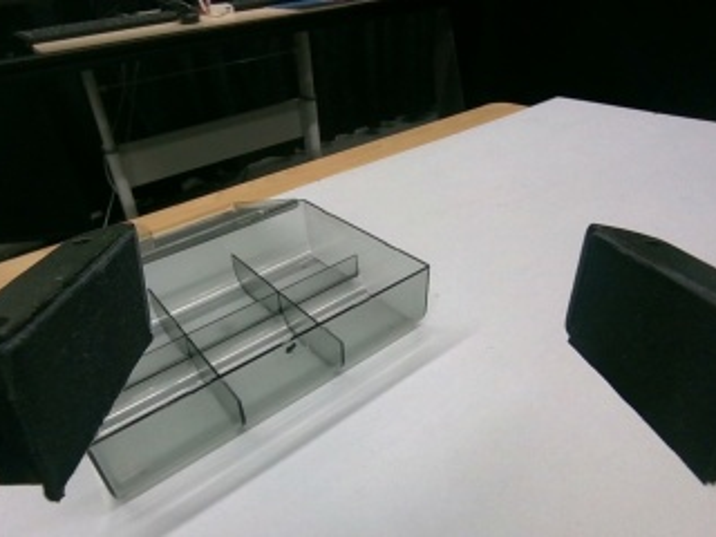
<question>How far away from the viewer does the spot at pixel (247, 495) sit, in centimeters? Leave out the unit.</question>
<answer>20.4</answer>
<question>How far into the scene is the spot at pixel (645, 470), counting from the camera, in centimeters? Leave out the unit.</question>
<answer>20.7</answer>
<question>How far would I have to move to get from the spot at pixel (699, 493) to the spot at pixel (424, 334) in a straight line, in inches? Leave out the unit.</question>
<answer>5.5</answer>
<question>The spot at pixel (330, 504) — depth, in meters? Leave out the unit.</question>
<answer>0.200</answer>
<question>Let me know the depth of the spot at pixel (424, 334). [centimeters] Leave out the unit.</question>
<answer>28.8</answer>
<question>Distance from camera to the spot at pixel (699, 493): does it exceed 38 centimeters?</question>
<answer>No.</answer>
